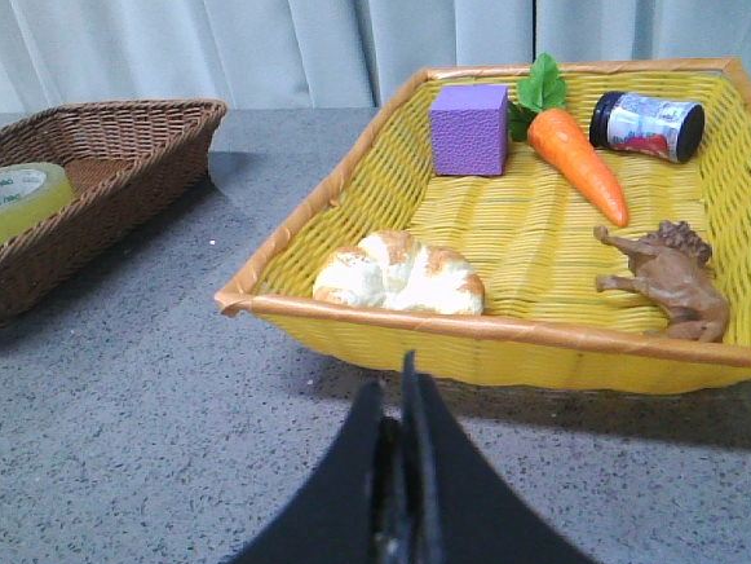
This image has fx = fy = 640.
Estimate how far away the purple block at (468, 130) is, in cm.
56.1
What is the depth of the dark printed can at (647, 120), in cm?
51.0
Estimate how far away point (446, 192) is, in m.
0.539
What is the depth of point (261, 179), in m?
0.638
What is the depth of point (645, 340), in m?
0.268
